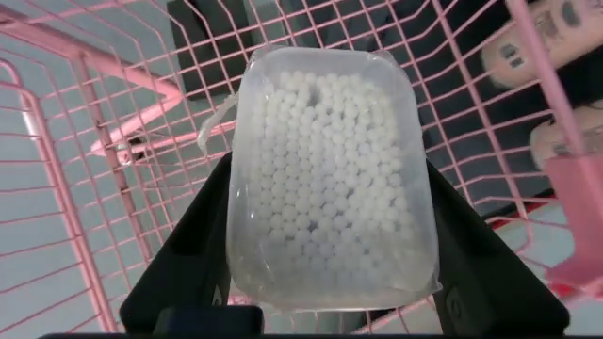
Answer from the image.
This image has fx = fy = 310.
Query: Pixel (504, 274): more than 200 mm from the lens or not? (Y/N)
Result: N
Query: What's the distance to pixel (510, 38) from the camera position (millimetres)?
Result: 330 mm
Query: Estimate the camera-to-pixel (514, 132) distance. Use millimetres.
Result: 403 mm
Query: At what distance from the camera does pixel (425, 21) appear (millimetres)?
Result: 425 mm
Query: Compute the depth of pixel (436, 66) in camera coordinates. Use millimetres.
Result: 422 mm
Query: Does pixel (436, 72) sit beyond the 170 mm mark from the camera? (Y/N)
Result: Y
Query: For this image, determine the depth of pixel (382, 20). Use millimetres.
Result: 418 mm
